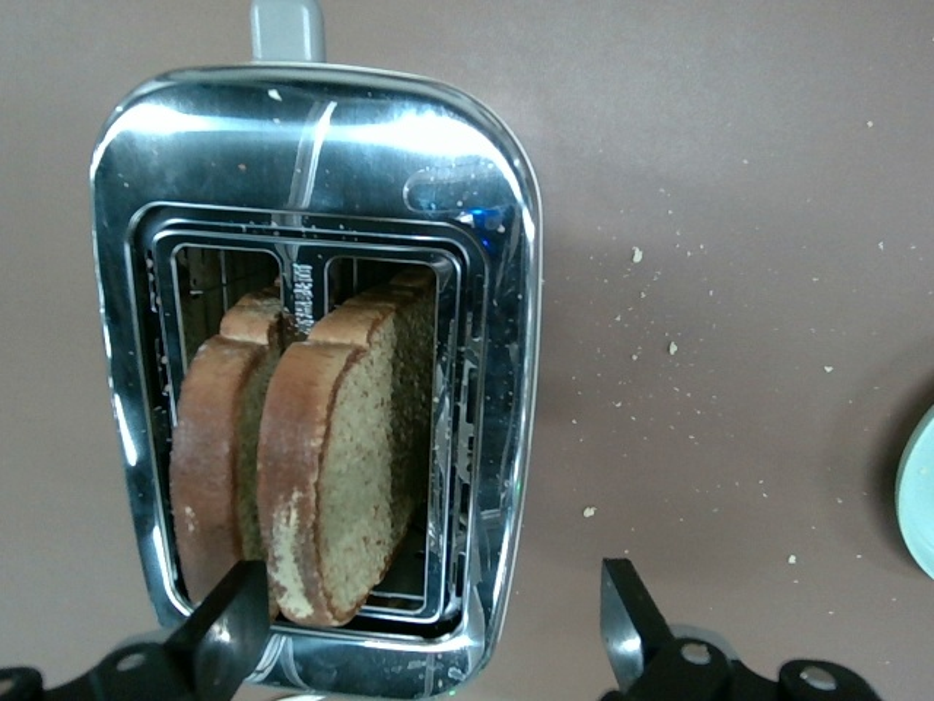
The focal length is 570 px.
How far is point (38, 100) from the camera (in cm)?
35.1
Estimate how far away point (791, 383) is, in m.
0.368
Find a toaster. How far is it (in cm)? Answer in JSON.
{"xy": [323, 178], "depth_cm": 17.1}
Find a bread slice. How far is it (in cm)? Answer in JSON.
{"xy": [345, 431], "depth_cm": 16.8}
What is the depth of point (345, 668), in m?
0.235
